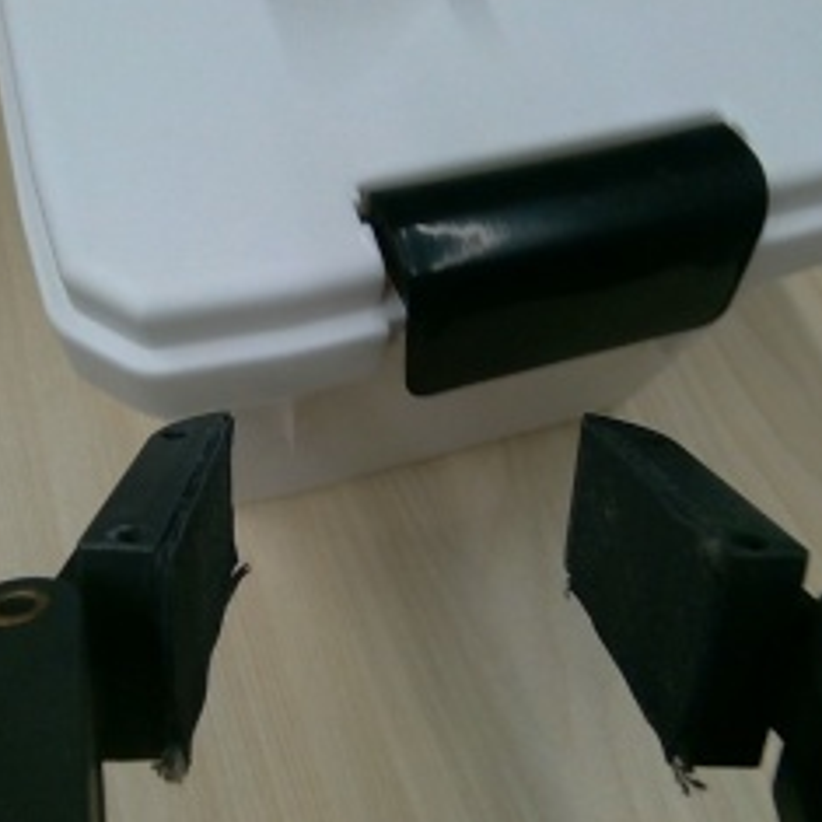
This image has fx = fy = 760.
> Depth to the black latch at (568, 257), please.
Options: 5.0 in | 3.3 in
5.0 in
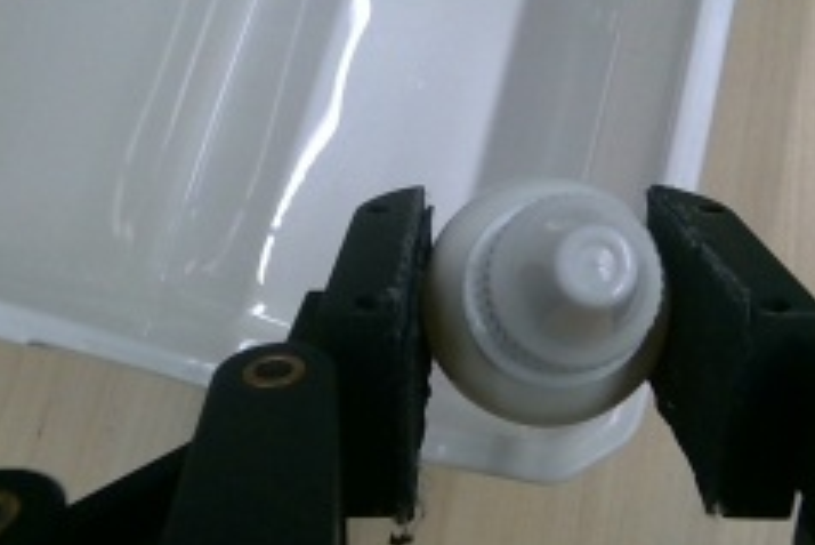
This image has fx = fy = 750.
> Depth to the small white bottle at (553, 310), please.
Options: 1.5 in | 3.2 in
3.2 in
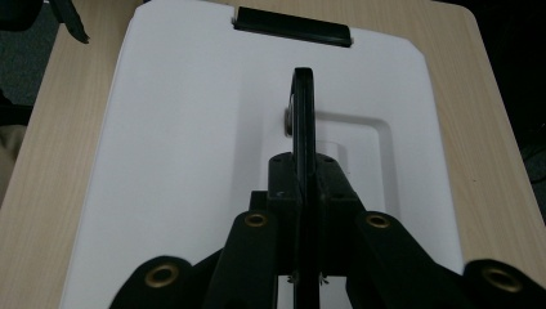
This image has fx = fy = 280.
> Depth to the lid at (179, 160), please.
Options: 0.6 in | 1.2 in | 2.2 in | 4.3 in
4.3 in
